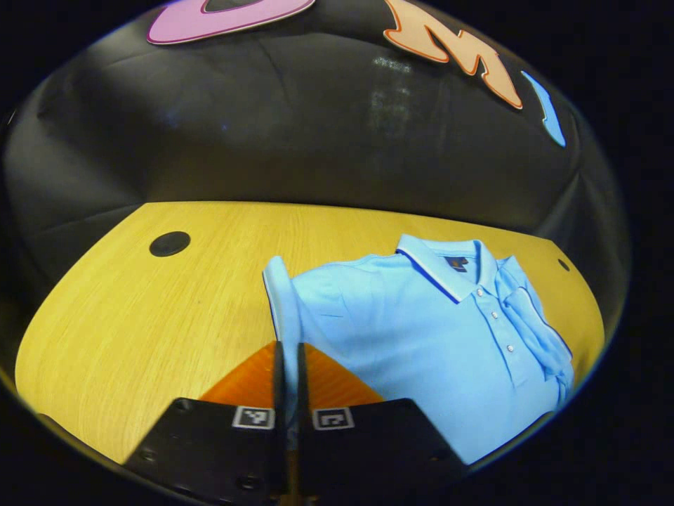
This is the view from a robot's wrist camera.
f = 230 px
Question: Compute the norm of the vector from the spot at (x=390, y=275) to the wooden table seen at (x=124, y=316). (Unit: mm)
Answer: Roughly 252mm in a straight line.

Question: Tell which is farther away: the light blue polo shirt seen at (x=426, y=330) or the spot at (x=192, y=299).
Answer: Farther: the light blue polo shirt seen at (x=426, y=330)

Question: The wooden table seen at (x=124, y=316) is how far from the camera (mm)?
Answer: Looks like 113mm.

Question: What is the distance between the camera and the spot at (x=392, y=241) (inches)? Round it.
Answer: That's 11in.

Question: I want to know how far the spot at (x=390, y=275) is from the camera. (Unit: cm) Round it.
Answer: 22cm, roughly.

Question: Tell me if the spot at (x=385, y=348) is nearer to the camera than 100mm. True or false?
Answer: false

